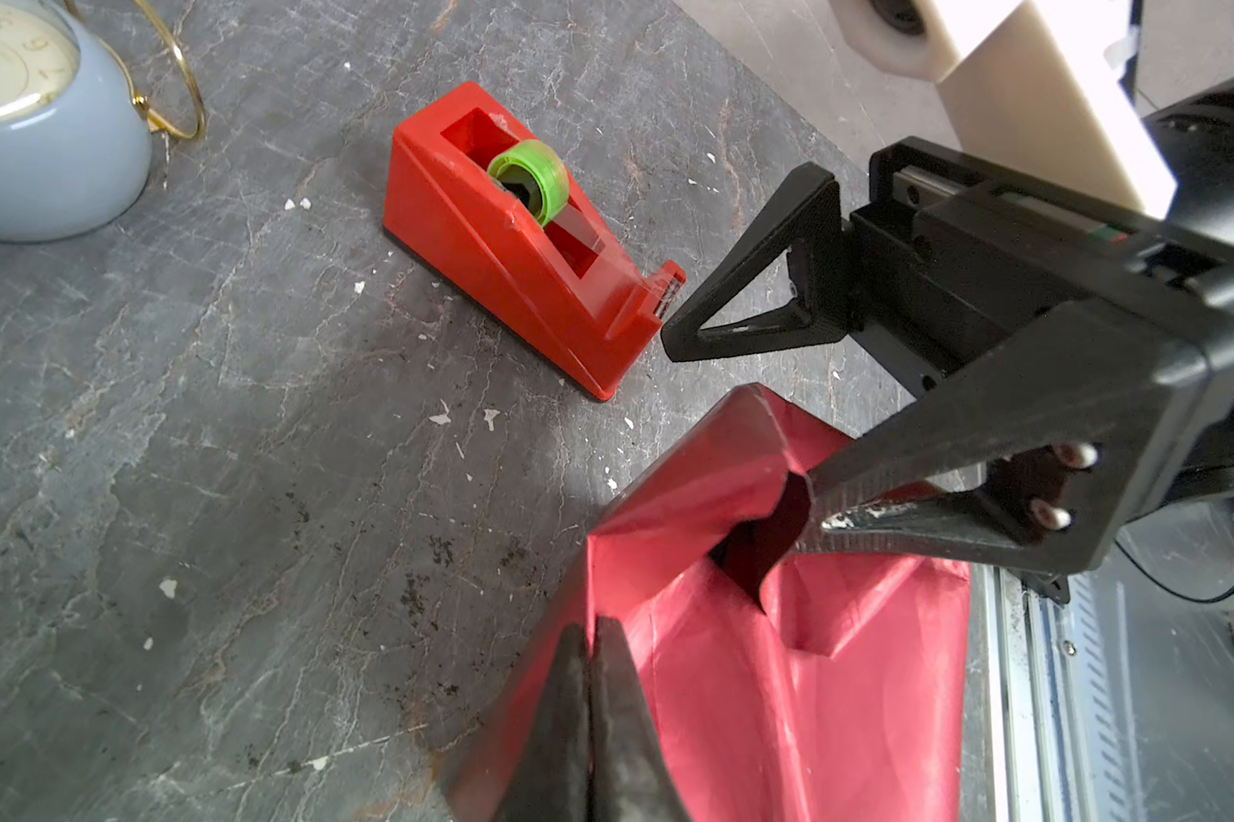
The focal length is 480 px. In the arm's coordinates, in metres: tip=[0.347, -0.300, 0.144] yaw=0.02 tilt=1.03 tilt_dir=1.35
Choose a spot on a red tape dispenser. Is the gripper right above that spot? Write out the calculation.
Red tape dispenser: pixel (523, 268)
Where the gripper would land: (472, 668)
Offset right in the image ≈ -0.002 m
Offset up in the image ≈ 0.156 m
Image right, in the arm's axes = (cos(yaw), sin(yaw)) = (cos(0.02), sin(0.02)) = (1.000, 0.020)
Image up, in the arm's axes = (-sin(yaw), cos(yaw)) = (-0.020, 1.000)
Move = offset right × image right + offset up × image up = -0.002 × (1.000, 0.020) + 0.156 × (-0.020, 1.000) = (-0.005, 0.156) m
Target = tip + move = (0.347, -0.300) + (-0.005, 0.156) = (0.342, -0.144) m
Distance to move = √((-0.005)² + 0.156²) = 0.156 m
Lined up (within 0.02 m)? 0.156 ≥ 0.02, so no
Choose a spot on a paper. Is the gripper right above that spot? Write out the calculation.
Paper: pixel (764, 681)
Where the gripper would land: (472, 668)
Offset right in the image ≈ 0.053 m
Offset up in the image ≈ -0.005 m
Image right, in the arm's axes = (cos(yaw), sin(yaw)) = (cos(0.02), sin(0.02)) = (1.000, 0.020)
Image up, in the arm's axes = (-sin(yaw), cos(yaw)) = (-0.020, 1.000)
Move = offset right × image right + offset up × image up = 0.053 × (1.000, 0.020) + (-0.005) × (-0.020, 1.000) = (0.053, -0.004) m
Target = tip + move = (0.347, -0.300) + (0.053, -0.004) = (0.400, -0.304) m
Distance to move = √(0.053² + (-0.004)²) = 0.053 m
Lined up (within 0.02 m)? 0.053 ≥ 0.02, so no
